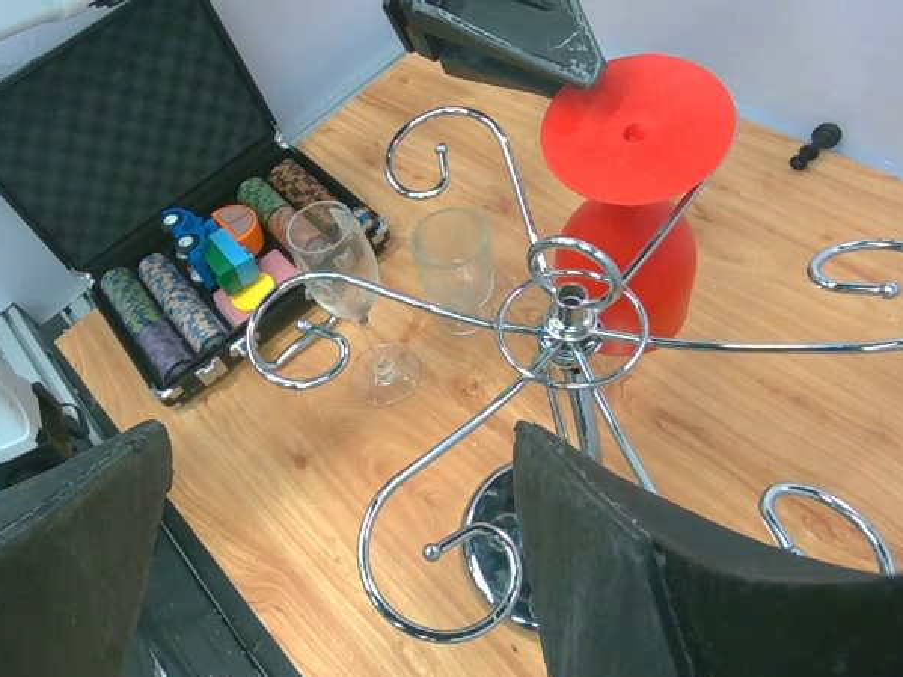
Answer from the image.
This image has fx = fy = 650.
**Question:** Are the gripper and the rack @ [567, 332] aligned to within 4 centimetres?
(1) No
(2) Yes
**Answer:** 1

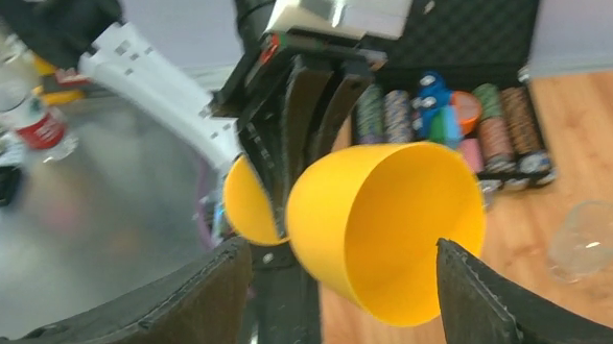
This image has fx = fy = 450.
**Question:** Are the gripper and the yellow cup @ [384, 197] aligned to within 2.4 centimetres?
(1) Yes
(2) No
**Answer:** 2

